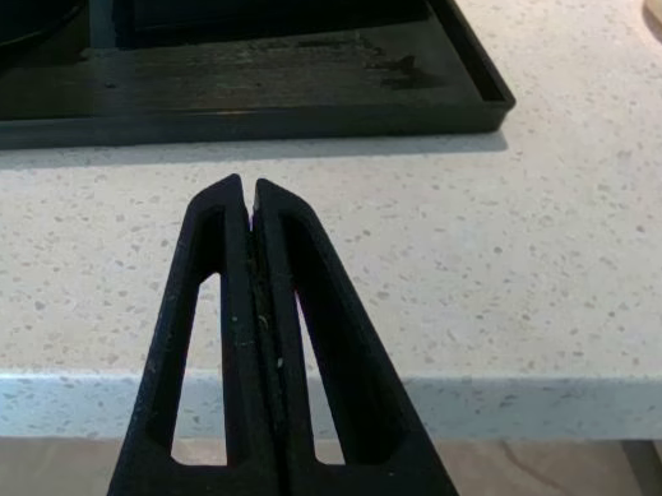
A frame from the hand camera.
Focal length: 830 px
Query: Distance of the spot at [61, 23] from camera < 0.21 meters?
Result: no
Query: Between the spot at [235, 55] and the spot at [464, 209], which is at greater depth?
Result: the spot at [235, 55]
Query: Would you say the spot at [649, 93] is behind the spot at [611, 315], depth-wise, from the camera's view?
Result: yes
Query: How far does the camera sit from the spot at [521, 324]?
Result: 0.320 meters
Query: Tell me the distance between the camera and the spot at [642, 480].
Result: 1.272 meters
